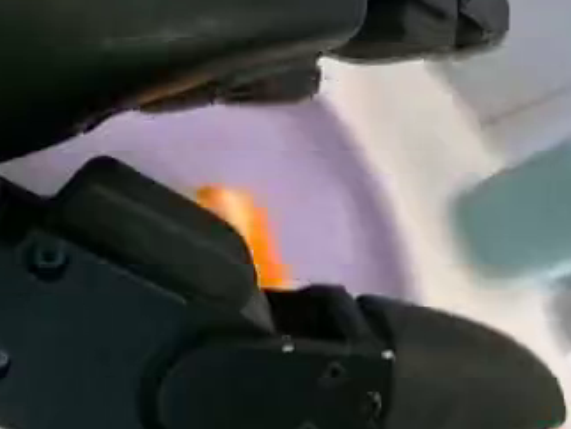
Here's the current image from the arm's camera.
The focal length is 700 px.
From where the picture was taken, the plate at (343, 181) is about 34.1 cm away.
From the lens, the spot at (380, 238) is about 32.9 cm away.
Along the camera's viewing axis, the spot at (467, 293) is 41.7 cm out.
The camera sees the spot at (543, 328) at a depth of 47.4 cm.
The distance from the camera to the spot at (481, 259) is 42.4 cm.
